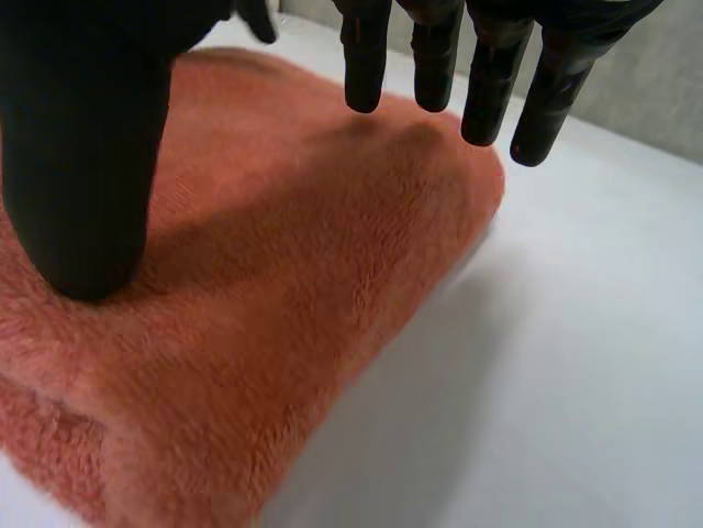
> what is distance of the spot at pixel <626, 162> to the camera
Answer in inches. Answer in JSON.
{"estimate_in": 18.2}
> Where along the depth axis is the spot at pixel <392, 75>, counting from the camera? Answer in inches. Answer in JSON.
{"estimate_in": 23.5}
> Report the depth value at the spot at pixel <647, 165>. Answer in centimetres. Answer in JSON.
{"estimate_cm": 46.6}
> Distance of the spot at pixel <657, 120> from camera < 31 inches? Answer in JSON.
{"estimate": true}
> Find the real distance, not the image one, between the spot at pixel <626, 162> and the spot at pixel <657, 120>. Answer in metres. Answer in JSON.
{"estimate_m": 0.115}
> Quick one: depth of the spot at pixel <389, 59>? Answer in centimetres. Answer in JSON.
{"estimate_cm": 66.4}
